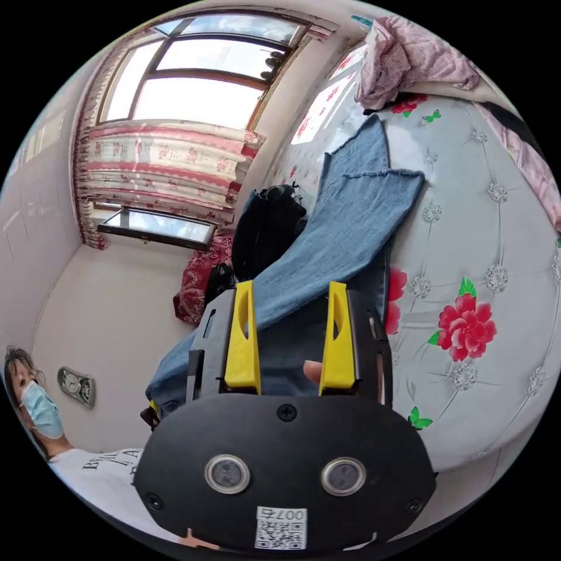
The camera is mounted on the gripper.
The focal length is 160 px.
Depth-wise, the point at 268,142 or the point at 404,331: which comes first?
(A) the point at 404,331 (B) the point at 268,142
A

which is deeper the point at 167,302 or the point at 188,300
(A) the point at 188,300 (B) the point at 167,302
B

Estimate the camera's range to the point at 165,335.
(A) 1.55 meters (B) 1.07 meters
A

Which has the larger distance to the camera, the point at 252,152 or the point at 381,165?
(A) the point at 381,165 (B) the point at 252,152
B

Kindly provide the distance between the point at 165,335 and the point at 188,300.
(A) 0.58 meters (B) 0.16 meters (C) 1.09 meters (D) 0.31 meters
A

